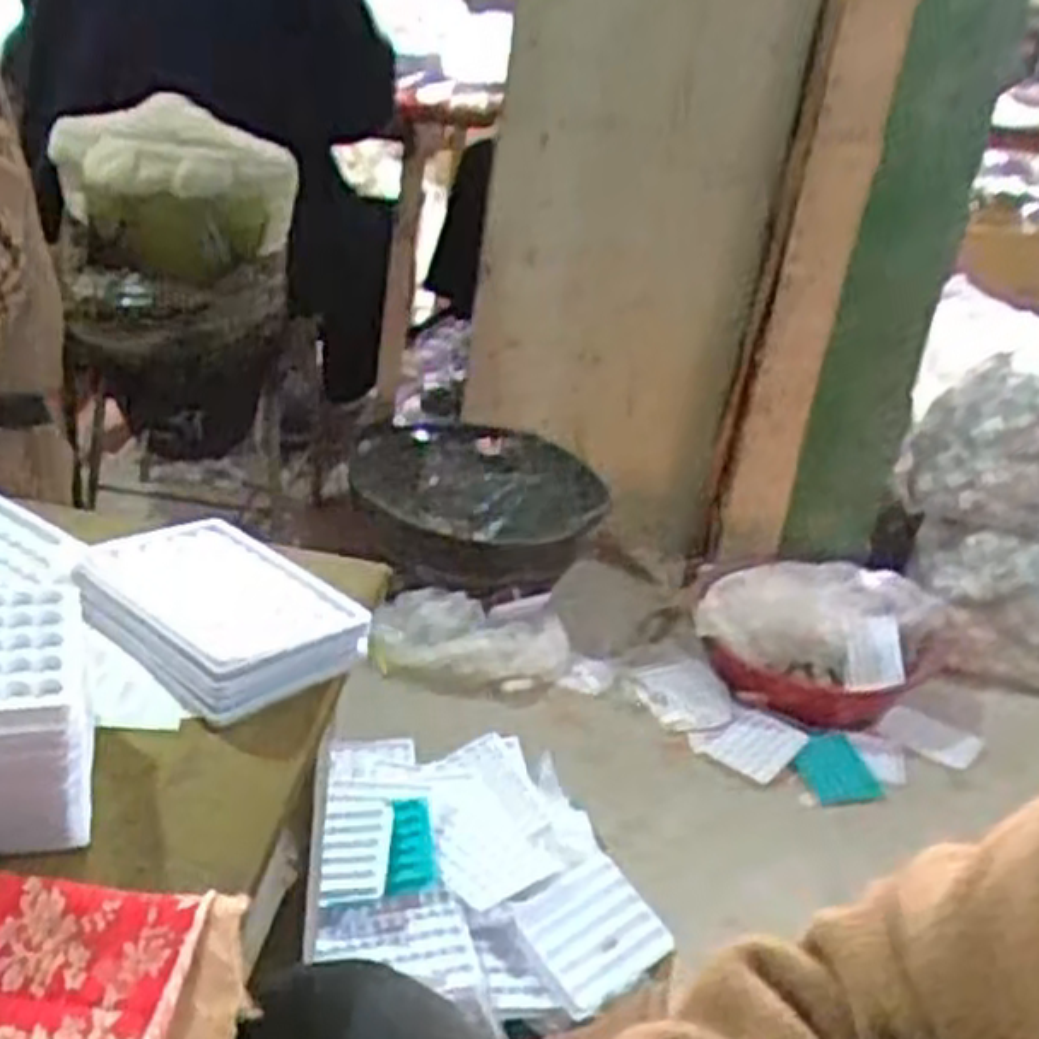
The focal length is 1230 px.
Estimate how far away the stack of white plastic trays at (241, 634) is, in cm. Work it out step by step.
Edge pixels: (98, 543), (321, 683)
True span ~ 12.9 cm
Span in pixels = sqrt((321 - 98)**2 + (683 - 543)**2) = 263 px
Depth = focal length * true span / span in pixels = 1230 * 12.9 / 263 = 60.3 cm
